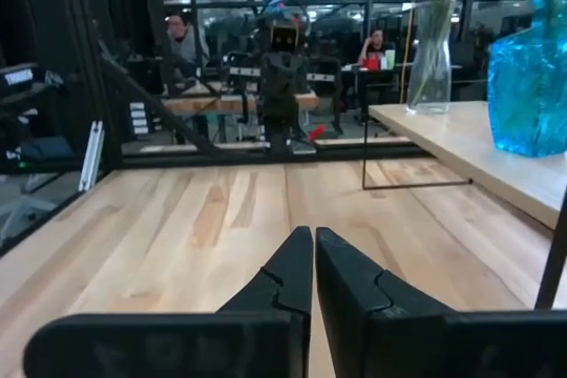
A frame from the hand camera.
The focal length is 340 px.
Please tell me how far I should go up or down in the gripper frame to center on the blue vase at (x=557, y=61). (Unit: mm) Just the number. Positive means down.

-55

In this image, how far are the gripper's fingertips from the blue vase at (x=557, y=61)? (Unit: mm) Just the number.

263

